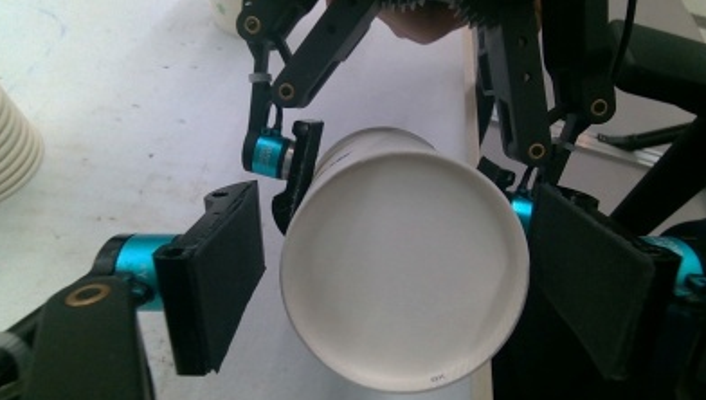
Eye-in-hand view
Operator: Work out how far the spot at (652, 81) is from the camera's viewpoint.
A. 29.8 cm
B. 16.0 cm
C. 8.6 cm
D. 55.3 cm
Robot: A.
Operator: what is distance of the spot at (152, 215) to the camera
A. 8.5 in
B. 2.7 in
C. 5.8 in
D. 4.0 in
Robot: A.
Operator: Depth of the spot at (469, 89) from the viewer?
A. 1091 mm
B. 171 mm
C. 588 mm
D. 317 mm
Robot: D.
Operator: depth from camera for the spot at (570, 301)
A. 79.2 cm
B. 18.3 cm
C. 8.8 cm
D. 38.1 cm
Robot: C.
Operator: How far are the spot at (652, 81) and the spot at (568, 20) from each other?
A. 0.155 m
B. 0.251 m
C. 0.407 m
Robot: B.
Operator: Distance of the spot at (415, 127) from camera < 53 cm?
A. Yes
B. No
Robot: A.
